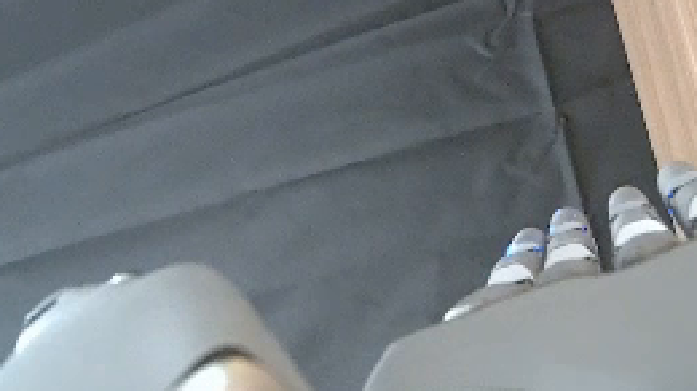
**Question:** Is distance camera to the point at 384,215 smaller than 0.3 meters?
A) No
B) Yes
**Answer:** A) No

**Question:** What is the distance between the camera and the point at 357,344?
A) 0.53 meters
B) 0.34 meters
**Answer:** A) 0.53 meters

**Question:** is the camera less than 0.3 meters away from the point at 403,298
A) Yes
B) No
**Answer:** B) No

